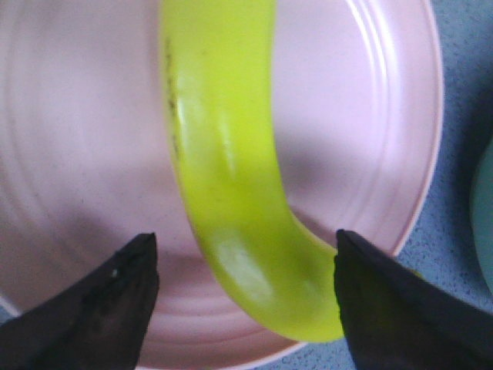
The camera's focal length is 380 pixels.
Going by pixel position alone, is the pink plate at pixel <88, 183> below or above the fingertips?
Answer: above
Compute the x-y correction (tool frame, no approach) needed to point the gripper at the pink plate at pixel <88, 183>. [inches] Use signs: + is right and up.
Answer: [-2.1, 0.8]
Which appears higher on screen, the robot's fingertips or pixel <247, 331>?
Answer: the robot's fingertips
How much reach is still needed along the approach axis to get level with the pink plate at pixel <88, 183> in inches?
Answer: 1.0
